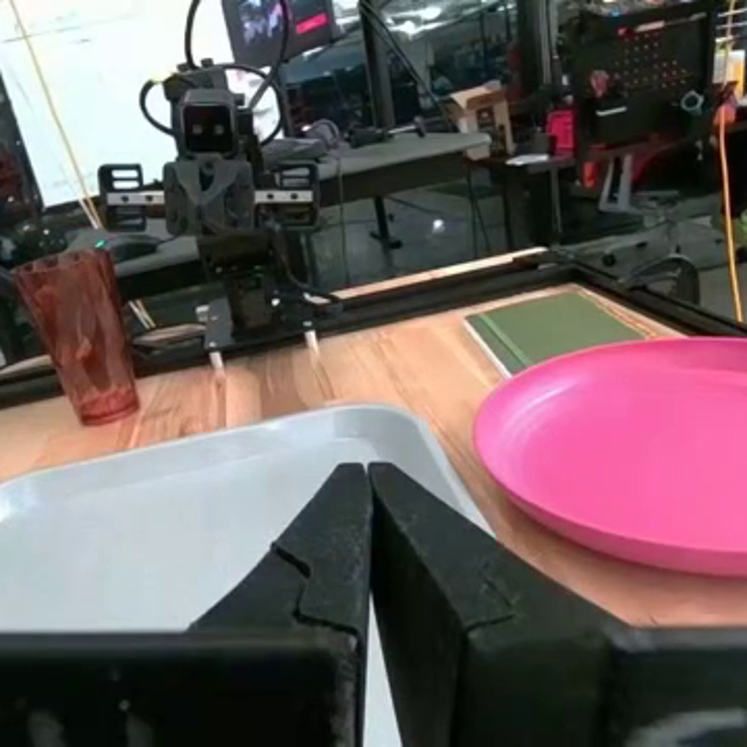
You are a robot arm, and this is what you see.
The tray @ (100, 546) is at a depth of 444 millimetres.
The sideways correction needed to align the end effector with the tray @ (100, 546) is 150 millimetres left.
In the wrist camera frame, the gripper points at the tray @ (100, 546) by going down.
